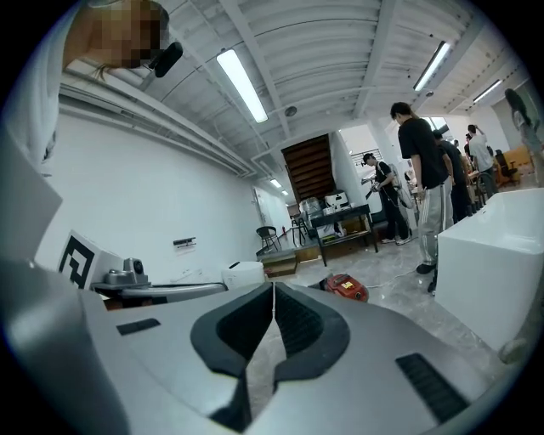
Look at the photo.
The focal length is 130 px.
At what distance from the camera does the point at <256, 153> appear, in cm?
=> 316.0 cm
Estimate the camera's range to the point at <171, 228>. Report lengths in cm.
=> 131.7 cm
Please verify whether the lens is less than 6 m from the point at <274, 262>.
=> Yes
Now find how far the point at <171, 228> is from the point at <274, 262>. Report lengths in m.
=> 1.969 m
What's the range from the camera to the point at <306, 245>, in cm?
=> 288.3 cm
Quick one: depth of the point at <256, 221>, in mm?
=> 3758 mm
